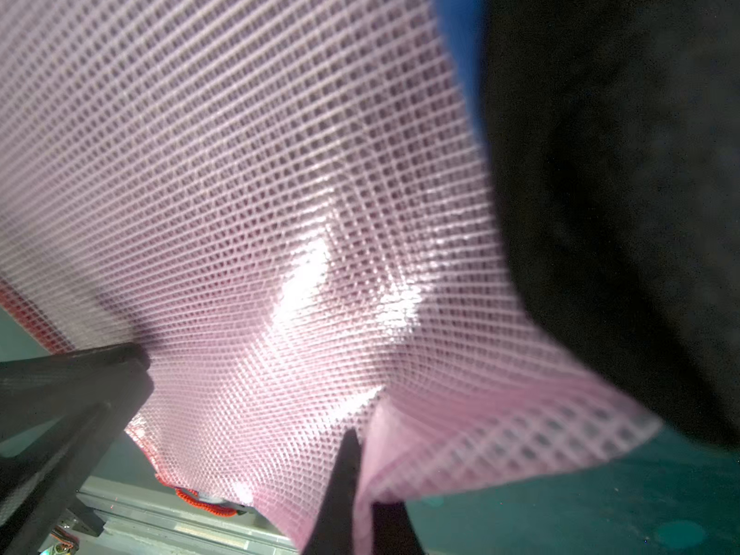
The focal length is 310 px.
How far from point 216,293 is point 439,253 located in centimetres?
6.6

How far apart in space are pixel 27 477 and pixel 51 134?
0.325 ft

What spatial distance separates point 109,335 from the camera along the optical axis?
0.116m

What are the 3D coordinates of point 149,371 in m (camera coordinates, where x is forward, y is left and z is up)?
(0.123, 0.092, -0.036)

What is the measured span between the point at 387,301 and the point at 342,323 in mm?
15

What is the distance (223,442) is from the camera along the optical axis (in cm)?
13.2

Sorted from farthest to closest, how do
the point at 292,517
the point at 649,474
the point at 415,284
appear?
the point at 292,517 → the point at 649,474 → the point at 415,284

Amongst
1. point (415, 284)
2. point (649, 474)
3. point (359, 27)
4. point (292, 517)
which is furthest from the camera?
point (292, 517)

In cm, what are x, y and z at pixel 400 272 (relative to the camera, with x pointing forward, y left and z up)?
(7.5, -0.7, 0.1)

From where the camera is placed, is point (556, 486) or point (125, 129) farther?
point (556, 486)

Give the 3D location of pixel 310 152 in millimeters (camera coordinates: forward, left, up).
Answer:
(64, 13, 24)

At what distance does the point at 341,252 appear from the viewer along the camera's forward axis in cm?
7.4

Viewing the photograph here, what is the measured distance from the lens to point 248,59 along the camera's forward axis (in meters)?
0.059

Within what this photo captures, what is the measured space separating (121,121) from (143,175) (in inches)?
0.46

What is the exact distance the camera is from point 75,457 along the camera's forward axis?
9.6 centimetres

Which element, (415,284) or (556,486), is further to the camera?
(556,486)

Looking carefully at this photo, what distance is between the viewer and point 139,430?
0.150 meters

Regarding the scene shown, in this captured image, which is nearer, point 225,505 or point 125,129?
point 125,129

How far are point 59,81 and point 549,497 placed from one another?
0.192m

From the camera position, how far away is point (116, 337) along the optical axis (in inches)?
4.60

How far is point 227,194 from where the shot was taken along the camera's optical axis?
0.238ft

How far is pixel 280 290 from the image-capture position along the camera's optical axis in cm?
8.4

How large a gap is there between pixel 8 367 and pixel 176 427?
7.0cm
